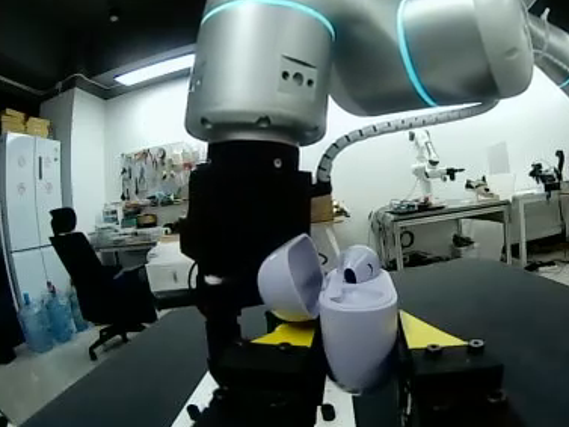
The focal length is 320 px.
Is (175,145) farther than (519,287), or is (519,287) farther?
(175,145)

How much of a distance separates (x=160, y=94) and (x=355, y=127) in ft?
7.610

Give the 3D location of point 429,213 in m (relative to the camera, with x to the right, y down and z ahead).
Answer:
(0.993, 0.007, 2.039)

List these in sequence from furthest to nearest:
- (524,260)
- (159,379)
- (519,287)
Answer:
(524,260) > (519,287) > (159,379)

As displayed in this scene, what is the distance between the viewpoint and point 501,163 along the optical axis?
2.350 meters

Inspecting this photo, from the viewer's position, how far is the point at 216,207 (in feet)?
0.618

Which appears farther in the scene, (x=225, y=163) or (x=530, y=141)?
(x=530, y=141)

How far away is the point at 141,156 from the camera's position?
3440 mm

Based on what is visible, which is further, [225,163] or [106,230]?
[106,230]

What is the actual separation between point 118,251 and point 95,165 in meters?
1.050

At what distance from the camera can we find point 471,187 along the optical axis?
2.258 metres

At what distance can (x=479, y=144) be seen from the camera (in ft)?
8.908

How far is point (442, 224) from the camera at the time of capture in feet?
9.477

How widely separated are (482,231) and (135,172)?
379.3cm

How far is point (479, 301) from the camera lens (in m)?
0.398

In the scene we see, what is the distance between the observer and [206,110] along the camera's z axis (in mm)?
169

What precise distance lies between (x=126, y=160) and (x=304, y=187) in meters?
3.883

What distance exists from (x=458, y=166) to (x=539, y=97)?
4.650 ft

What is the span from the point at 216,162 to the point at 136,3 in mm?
3706

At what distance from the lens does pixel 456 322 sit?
35.5 cm

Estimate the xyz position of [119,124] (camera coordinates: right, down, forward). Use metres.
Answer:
(-2.144, -1.044, 3.546)

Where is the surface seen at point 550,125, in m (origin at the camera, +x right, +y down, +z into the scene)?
(2.884, -0.971, 2.520)

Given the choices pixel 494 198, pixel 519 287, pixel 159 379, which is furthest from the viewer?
pixel 494 198
